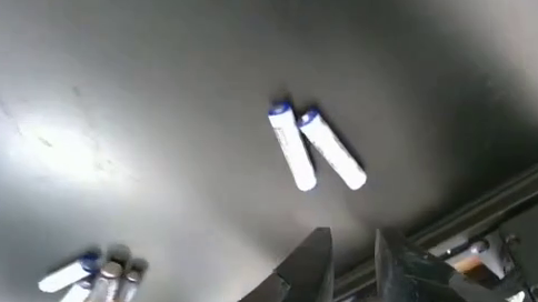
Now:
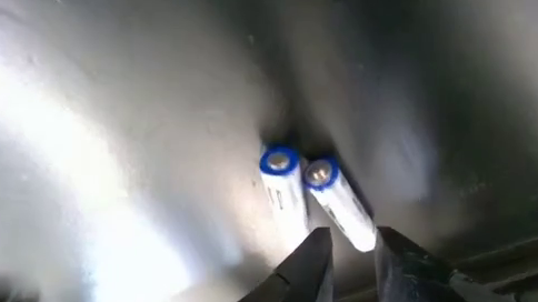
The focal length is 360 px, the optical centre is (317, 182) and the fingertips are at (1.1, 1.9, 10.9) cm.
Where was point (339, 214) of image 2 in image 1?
[329, 151]
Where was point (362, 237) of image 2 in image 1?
[350, 173]
